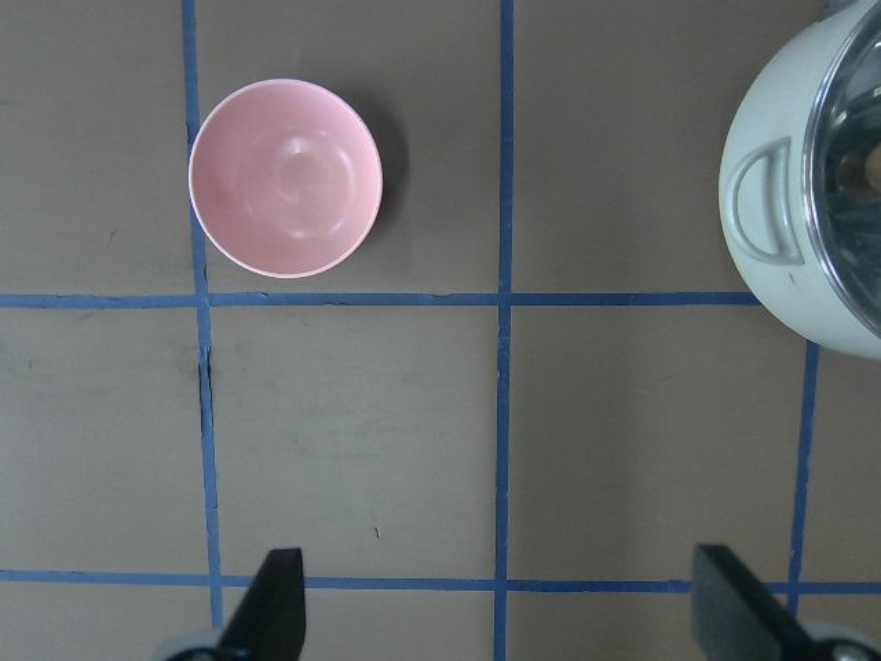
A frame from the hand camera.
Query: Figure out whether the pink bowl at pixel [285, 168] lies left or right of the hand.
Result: left
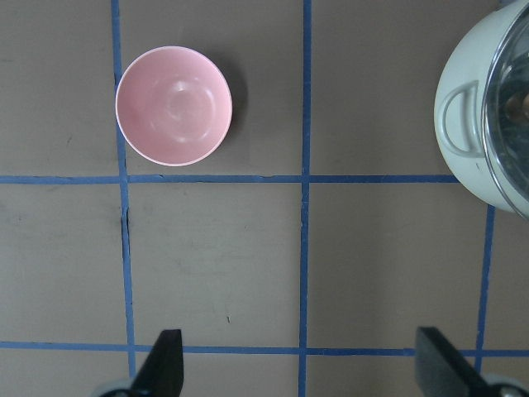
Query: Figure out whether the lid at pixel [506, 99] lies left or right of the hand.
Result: right
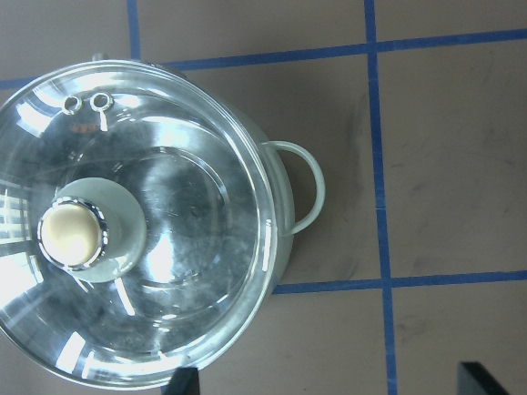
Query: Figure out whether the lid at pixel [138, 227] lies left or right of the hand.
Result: left
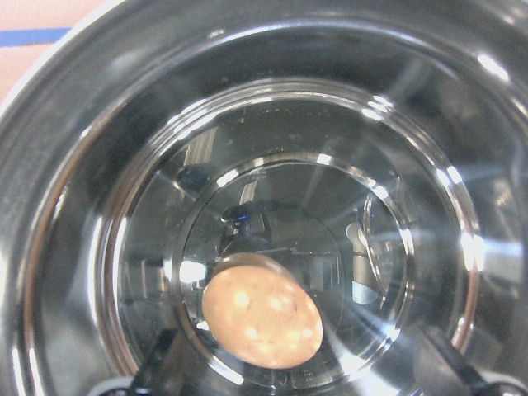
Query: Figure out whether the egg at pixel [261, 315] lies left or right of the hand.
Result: left
